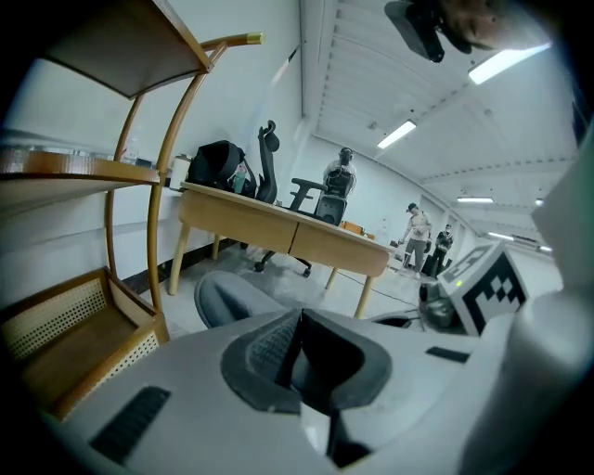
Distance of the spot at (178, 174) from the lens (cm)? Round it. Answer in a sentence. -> The distance from the camera to the spot at (178, 174) is 54 cm.
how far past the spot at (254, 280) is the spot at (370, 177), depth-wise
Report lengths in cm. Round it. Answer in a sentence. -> The camera's distance to the spot at (370, 177) is greater than its distance to the spot at (254, 280) by 301 cm.
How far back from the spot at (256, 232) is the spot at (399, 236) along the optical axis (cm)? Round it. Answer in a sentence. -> The front-to-back separation from the spot at (256, 232) back to the spot at (399, 236) is 357 cm.
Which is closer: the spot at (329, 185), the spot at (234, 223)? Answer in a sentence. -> Looking at the spot at (329, 185) and the spot at (234, 223), the camera sits closer to the spot at (234, 223).
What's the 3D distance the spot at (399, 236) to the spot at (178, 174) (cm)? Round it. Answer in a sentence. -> In the real scene, the spot at (399, 236) and the spot at (178, 174) are separated by 520 cm, point to point.
